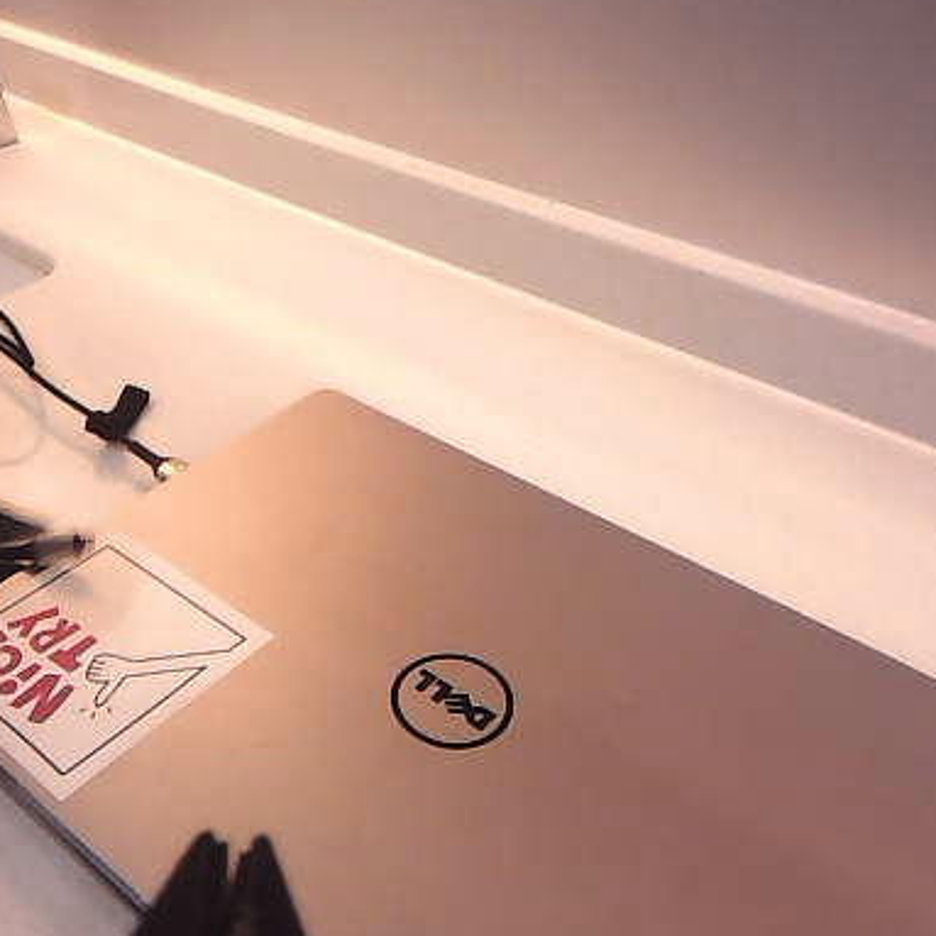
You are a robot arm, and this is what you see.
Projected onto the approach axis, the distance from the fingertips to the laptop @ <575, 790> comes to 0.172m.
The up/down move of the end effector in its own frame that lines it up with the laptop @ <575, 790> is 0.181m down.
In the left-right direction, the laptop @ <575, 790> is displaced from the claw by 0.076m to the right.
